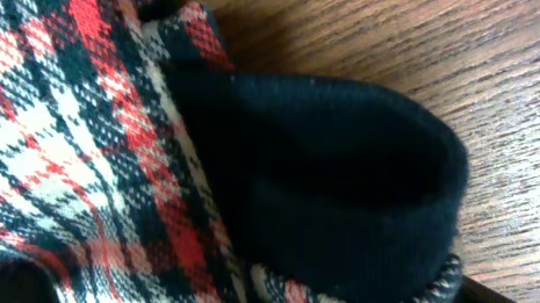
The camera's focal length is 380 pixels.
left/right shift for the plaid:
2.9 cm to the left
